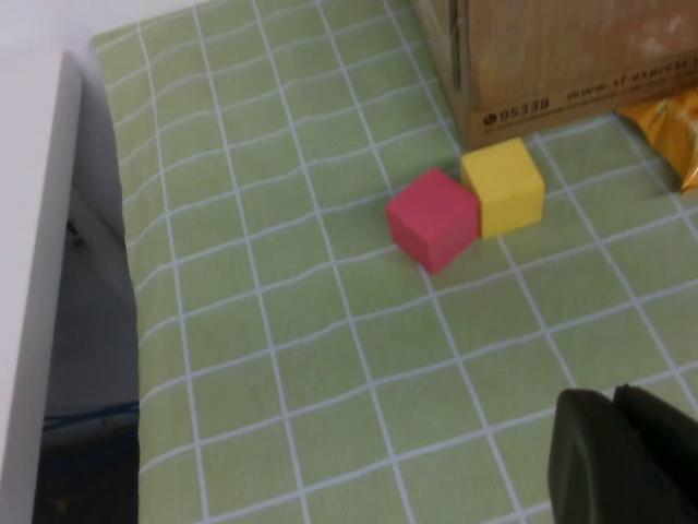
<question>From the camera, how far is the point at x=314, y=463, in cm? Number only.</question>
<answer>34.6</answer>
<question>Where along the depth axis is the point at x=345, y=108, counting from the camera, in cm? Number only.</question>
<answer>48.8</answer>
<question>What's the range from the camera to the point at x=520, y=380, in cm? Number only.</question>
<answer>35.0</answer>
<question>I'd like to know which is nearer the camera: the point at x=68, y=316 or the point at x=661, y=309.</question>
<answer>point at x=661, y=309</answer>
<question>Tell me how far it is between the point at x=520, y=380 and the point at x=345, y=108. Report lengths in cm. Number only.</question>
<answer>24.4</answer>
<question>Let me check the distance from the point at x=314, y=463 to the point at x=453, y=386. Report lengths in cm. Number only.</question>
<answer>8.4</answer>
<question>So how far away from us is the point at x=622, y=201 in this picture, in cm? Number only.</question>
<answer>39.8</answer>
<question>How far is the point at x=453, y=386 from me, looking through this camera, in cm? Number only.</question>
<answer>35.5</answer>
